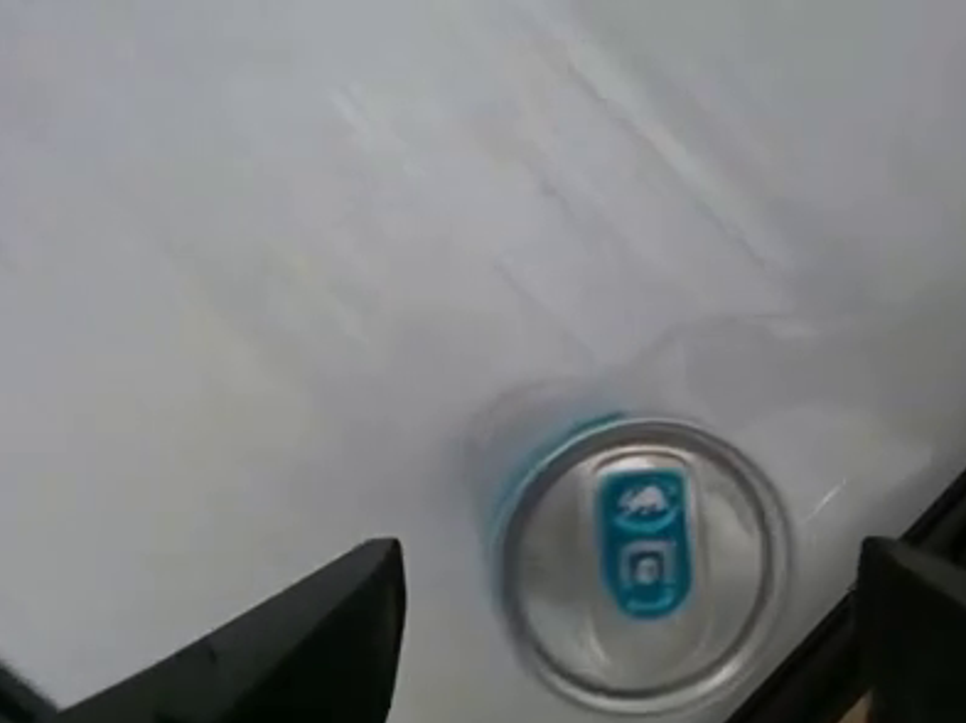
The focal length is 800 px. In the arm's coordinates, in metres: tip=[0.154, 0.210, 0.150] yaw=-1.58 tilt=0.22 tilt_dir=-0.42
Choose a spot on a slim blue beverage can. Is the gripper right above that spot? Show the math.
Slim blue beverage can: pixel (640, 566)
Going straight down, the gripper lands at: (614, 523)
Offset right in the picture ≈ 0.005 m
Offset up in the picture ≈ -0.007 m
Picture right, in the arm's axes = (cos(yaw), sin(yaw)) = (cos(-1.58), sin(-1.58)) = (-0.009, -1.000)
Picture up, in the arm's axes = (-sin(yaw), cos(yaw)) = (1.000, -0.009)
Move = offset right × picture right + offset up × picture up = 0.005 × (-0.009, -1.000) + (-0.007) × (1.000, -0.009) = (-0.007, -0.005) m
Goal = tip + move = (0.154, 0.210) + (-0.007, -0.005) = (0.147, 0.205) m
Distance to move = √((-0.007)² + (-0.005)²) = 0.009 m
Lined up (within 0.02 m)? 0.009 < 0.02, so yes
